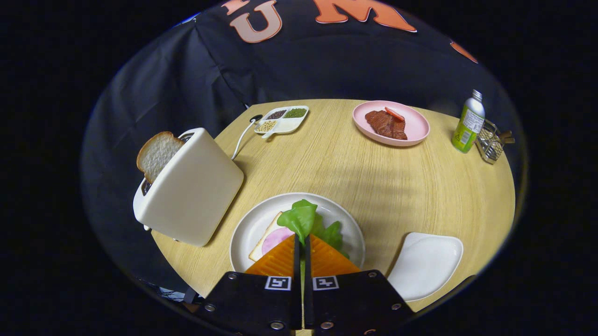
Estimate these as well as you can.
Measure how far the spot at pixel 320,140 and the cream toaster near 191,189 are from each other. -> About 301 millimeters apart.
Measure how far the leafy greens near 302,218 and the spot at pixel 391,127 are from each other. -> About 293 millimeters apart.
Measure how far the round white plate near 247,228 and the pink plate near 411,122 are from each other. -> About 473 millimeters apart.
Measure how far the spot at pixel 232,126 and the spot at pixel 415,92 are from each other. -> About 750 millimeters apart.
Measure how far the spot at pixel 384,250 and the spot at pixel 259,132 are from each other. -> About 443 millimeters apart.
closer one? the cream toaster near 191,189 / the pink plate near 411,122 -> The nearer one is the cream toaster.
